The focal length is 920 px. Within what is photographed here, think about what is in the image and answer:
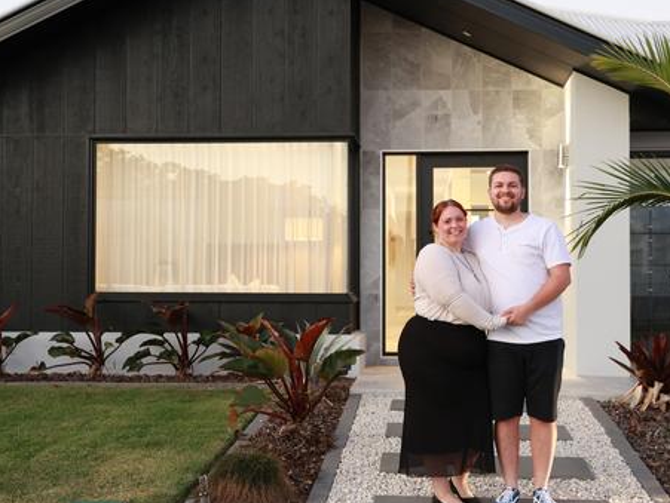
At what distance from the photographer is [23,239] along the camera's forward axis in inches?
365

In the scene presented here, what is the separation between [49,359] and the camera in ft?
30.3

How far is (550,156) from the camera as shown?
1014 cm

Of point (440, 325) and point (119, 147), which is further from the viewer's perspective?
point (119, 147)

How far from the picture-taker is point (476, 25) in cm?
938

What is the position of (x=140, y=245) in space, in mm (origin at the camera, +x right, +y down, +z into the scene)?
(-2014, -62, 9419)

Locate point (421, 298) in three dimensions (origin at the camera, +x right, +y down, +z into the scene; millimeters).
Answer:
(421, 233, 4542)

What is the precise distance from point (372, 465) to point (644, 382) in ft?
9.23

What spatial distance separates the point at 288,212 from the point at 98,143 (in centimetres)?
210

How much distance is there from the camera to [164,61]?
928cm

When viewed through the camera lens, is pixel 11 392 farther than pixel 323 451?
Yes

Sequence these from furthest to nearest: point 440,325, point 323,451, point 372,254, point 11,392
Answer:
point 372,254, point 11,392, point 323,451, point 440,325

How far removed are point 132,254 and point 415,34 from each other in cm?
393

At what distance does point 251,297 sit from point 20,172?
2.73 m

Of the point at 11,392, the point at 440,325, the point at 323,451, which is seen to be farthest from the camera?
the point at 11,392

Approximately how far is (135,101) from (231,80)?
1006 millimetres

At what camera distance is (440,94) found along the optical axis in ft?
33.4

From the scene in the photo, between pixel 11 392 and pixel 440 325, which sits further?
pixel 11 392

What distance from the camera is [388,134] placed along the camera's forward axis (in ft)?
33.5

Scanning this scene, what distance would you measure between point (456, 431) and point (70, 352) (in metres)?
5.28

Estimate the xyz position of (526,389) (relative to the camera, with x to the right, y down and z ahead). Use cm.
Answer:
(93, 67, 453)

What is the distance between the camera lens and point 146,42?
9300 millimetres

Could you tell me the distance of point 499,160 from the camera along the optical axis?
10.2 metres
